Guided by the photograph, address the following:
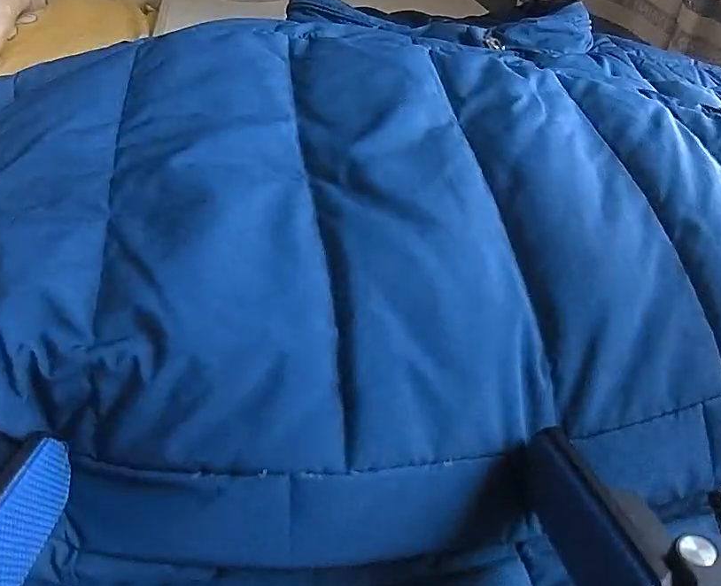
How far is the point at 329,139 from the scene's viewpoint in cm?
14.1

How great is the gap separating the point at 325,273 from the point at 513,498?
0.204 ft

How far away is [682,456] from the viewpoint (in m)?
0.11

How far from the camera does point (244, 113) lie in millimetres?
145

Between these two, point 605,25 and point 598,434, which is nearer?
point 598,434

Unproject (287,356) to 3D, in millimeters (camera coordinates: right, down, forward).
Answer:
(-14, 12, 103)

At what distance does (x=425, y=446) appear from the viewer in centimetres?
10.1

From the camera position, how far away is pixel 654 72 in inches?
11.15

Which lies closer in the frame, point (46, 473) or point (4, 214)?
point (46, 473)

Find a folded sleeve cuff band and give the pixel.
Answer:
(299,513)

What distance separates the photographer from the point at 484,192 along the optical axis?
137mm

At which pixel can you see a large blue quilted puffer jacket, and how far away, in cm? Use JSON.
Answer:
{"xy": [344, 252], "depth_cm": 11.8}

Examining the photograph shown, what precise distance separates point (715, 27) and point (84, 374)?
0.77m

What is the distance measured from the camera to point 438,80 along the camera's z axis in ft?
0.56

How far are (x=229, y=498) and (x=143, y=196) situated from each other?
71 millimetres

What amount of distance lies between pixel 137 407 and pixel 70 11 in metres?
0.85

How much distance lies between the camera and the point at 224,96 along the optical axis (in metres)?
0.15

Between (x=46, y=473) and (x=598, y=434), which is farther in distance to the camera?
(x=598, y=434)

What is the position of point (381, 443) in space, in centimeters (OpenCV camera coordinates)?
(0.4, 2.8, 9.9)
